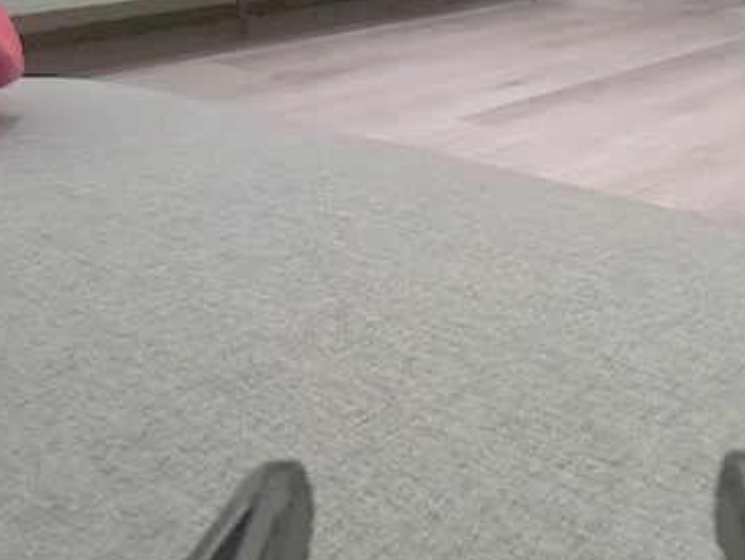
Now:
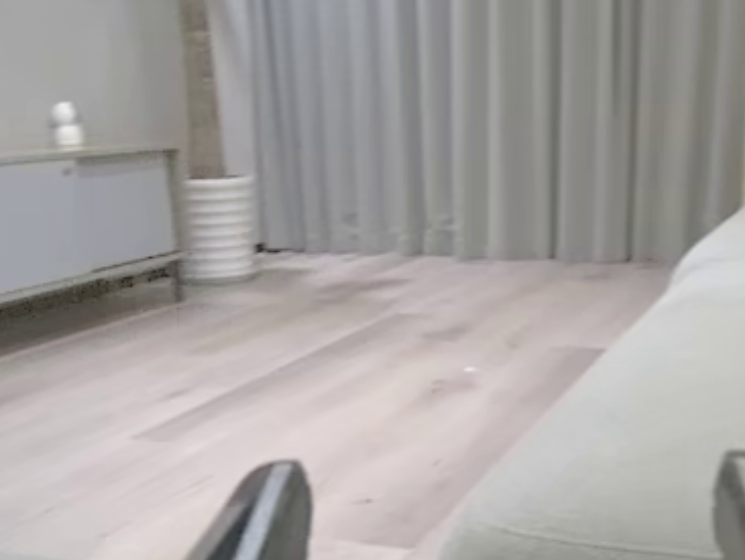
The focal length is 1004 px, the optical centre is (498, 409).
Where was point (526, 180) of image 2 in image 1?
out of view
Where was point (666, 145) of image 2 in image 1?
out of view
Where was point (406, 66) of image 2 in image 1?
out of view
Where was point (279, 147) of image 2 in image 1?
out of view
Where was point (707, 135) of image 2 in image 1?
out of view
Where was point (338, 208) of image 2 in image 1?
out of view
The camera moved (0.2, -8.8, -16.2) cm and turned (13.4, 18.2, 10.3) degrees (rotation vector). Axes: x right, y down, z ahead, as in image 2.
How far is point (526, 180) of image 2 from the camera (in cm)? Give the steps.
In image 1: out of view, so can't triangulate
Depth: about 394.7 cm
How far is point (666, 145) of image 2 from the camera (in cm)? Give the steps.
In image 1: out of view, so can't triangulate
Depth: about 375.2 cm
